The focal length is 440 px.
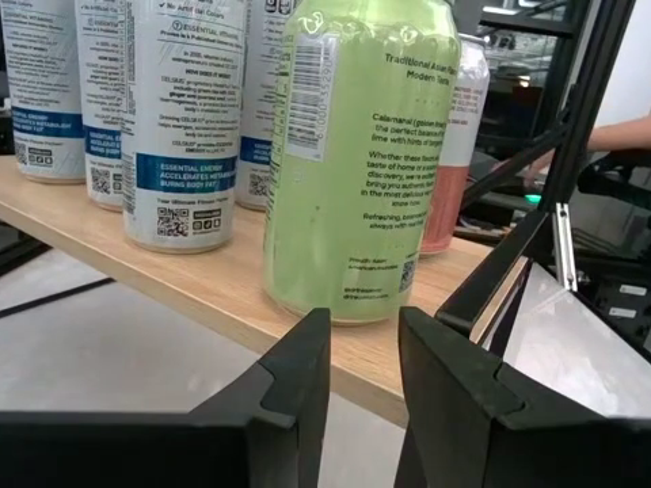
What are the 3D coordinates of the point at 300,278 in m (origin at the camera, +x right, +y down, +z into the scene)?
(-0.009, 0.013, 0.164)

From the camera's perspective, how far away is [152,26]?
183mm

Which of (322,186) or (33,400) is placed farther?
(33,400)

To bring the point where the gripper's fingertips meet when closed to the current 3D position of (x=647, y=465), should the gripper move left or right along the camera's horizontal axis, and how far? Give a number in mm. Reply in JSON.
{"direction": "right", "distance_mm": 17}

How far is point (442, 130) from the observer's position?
0.518ft

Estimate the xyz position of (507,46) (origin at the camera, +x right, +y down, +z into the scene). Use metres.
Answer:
(1.565, -1.695, 3.777)

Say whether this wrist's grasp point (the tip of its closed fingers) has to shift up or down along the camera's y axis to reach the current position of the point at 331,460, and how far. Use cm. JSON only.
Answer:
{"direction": "down", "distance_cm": 13.0}

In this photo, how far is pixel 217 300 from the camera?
18.5 centimetres

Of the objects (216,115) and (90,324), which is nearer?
(216,115)

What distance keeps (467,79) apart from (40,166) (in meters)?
0.286

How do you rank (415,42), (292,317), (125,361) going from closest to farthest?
(415,42), (292,317), (125,361)

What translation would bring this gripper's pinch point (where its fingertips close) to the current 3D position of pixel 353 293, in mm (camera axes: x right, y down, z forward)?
(1, -2, 52)

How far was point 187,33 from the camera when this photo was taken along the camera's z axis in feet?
0.607

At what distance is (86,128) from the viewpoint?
0.857 feet

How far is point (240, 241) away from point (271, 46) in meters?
0.126

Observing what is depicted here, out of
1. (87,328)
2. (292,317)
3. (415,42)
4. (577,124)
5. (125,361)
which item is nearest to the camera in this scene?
(415,42)

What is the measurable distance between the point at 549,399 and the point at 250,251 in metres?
0.195

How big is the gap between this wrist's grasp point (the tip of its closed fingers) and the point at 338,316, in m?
0.056

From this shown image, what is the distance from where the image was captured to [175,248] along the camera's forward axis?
218 mm

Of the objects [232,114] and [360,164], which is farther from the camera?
[232,114]

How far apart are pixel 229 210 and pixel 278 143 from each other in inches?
3.27

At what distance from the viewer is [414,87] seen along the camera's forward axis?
0.462 feet

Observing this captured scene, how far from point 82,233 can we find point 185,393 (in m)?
0.167

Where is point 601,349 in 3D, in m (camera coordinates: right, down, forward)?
(0.320, 0.122, 0.506)

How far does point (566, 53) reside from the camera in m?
3.607

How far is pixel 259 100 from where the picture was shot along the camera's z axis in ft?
0.948

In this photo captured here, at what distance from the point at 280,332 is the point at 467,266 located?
14.9 centimetres
